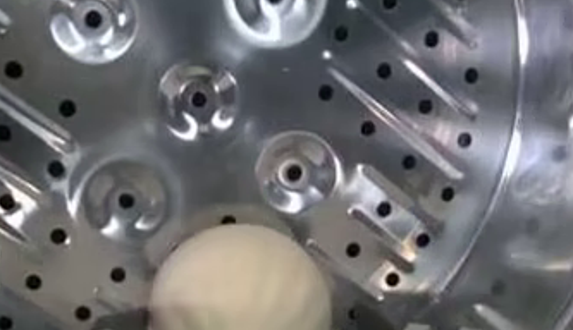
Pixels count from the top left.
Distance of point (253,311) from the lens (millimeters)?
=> 224
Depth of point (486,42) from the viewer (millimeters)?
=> 237
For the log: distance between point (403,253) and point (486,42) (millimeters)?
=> 93
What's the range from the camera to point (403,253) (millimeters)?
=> 247
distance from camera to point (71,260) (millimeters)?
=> 221
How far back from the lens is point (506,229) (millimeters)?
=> 236
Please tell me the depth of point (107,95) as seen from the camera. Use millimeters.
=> 216
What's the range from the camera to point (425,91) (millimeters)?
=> 241
